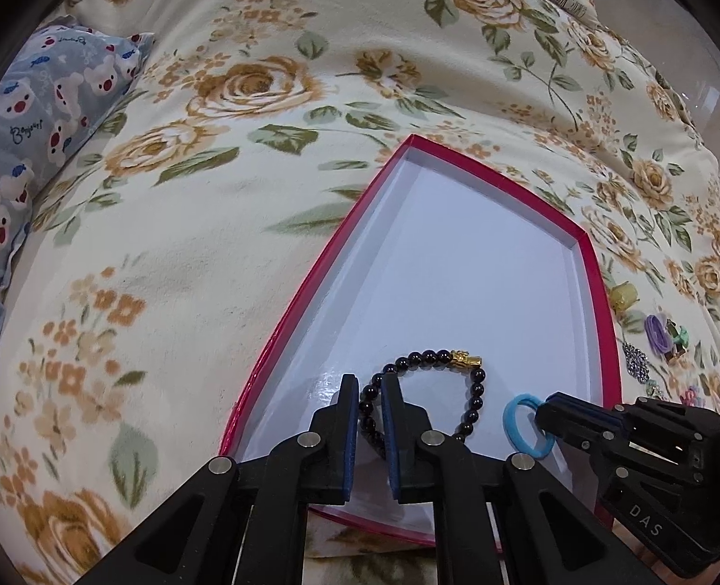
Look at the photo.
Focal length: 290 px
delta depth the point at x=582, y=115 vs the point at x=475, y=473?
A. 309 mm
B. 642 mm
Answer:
A. 309 mm
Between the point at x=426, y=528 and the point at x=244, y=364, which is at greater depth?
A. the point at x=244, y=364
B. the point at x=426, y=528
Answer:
A. the point at x=244, y=364
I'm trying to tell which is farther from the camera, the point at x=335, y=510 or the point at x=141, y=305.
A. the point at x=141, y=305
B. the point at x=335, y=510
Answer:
A. the point at x=141, y=305
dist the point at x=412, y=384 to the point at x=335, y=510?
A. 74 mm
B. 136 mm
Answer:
A. 74 mm
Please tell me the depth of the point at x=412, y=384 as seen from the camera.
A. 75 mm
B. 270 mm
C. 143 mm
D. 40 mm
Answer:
C. 143 mm
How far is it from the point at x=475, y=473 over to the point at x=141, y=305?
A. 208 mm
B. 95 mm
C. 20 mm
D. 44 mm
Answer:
A. 208 mm
